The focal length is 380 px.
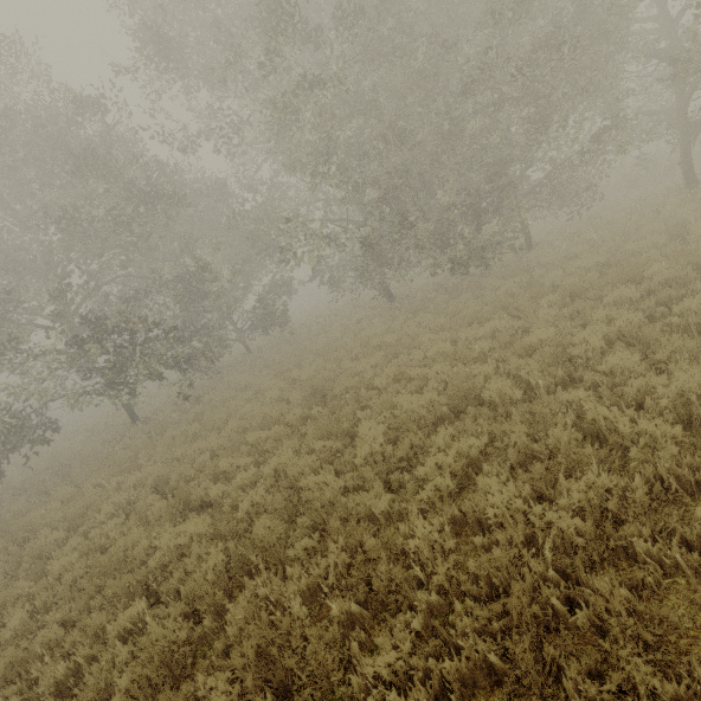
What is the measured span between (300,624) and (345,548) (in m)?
1.02

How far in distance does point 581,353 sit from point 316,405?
6352 millimetres

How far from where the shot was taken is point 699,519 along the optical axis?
3.46 metres

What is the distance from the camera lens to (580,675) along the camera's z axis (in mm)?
2823

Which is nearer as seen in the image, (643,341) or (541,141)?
(643,341)

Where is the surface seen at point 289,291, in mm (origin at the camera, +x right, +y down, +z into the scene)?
(-4031, -3860, 24802)

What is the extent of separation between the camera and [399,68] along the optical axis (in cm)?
1331

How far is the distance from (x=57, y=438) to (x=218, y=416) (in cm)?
2050

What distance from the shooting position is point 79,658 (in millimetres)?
4858

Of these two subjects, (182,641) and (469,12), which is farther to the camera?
(469,12)

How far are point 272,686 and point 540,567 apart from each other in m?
2.77

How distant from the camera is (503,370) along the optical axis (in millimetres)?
8042

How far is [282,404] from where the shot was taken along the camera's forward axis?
1068 cm

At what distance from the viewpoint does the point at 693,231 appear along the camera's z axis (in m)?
10.4

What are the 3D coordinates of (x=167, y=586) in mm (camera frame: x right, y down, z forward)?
(-2667, 3438, 5471)

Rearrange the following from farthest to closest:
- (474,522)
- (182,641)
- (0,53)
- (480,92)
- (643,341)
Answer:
(0,53)
(480,92)
(643,341)
(182,641)
(474,522)

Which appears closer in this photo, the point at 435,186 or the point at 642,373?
the point at 642,373

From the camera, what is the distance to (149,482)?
948 centimetres

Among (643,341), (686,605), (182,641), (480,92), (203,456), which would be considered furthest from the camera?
(480,92)

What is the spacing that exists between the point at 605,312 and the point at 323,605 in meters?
7.25

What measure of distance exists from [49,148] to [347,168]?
1096cm

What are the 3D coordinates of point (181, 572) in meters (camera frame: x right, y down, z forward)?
(-2.58, 3.39, 5.75)

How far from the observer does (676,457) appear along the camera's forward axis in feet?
13.2
